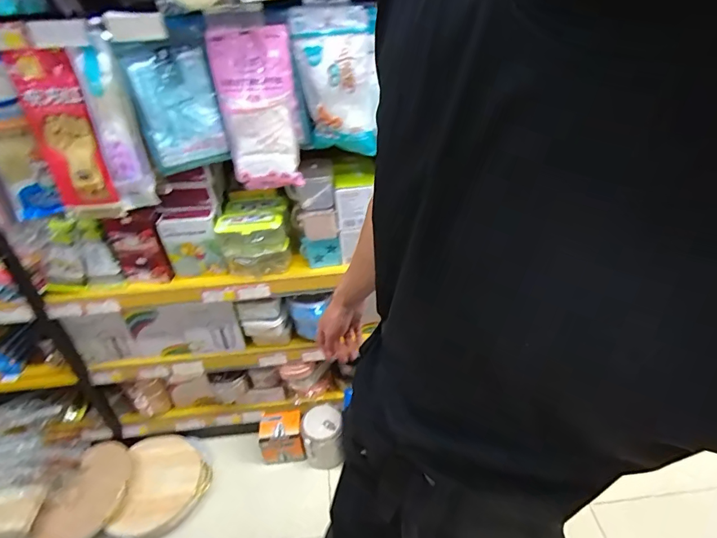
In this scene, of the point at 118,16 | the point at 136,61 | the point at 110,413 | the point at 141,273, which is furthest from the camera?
the point at 110,413

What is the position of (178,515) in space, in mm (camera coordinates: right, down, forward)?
(-540, 738, 1312)

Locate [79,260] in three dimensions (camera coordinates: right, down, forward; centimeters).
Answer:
(-70.6, -2.2, 110.6)

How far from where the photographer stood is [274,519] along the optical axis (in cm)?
137.0

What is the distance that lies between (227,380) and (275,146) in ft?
2.573

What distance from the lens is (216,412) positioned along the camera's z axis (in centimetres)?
144.6

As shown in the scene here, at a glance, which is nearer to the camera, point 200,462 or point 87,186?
point 87,186

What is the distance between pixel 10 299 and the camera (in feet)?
3.609

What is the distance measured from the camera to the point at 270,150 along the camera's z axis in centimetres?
97.1

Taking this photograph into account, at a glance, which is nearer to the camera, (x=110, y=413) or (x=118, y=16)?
(x=118, y=16)

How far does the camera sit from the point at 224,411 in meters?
1.448

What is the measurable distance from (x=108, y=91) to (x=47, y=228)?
39.3 cm

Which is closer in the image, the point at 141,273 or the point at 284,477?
the point at 141,273

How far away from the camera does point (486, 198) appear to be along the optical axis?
27.1 centimetres

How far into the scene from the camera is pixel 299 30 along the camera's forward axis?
2.895 feet

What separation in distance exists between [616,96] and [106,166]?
1.009 m

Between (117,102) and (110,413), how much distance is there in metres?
1.006

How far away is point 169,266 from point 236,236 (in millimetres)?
211

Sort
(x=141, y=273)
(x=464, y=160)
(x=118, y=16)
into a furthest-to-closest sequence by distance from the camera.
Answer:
(x=141, y=273)
(x=118, y=16)
(x=464, y=160)

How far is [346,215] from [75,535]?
114.1cm

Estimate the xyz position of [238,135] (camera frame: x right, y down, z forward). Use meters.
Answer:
(-0.266, -0.296, 0.970)

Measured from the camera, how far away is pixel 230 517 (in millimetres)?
1358

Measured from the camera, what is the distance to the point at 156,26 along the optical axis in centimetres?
75.4
